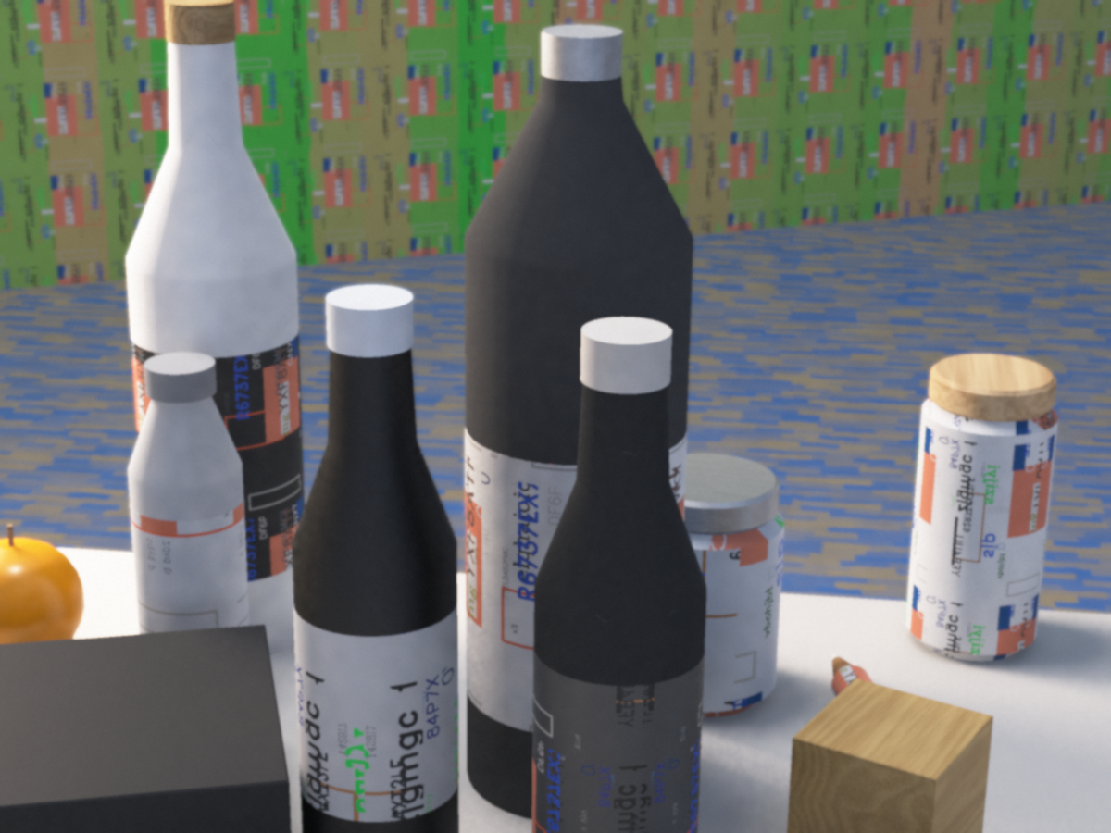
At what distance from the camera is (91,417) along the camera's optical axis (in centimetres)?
313.1

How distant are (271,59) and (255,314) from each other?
9.835ft

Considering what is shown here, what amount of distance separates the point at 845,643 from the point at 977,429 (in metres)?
0.13

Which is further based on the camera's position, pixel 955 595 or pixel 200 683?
pixel 955 595

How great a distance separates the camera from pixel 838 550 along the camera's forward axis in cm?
268.4

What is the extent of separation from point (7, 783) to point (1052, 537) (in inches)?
85.71

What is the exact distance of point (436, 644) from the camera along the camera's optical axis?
0.73 meters

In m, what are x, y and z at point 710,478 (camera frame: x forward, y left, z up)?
(0.894, -0.068, -0.027)

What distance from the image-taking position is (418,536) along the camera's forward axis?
28.18 inches

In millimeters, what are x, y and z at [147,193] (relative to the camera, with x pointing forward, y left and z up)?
(3810, 765, 418)

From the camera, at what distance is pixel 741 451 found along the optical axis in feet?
9.93

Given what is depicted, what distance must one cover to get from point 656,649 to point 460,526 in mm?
2072

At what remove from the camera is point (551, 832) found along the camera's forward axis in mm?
716

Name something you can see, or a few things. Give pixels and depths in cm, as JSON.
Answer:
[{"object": "bottle", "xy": [375, 594], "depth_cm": 71.2}]

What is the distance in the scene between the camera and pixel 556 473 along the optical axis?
76.8 centimetres

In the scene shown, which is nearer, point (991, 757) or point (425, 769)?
point (425, 769)

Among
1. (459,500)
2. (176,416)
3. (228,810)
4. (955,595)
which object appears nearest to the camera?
(228,810)

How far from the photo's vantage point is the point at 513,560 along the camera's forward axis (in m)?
0.79
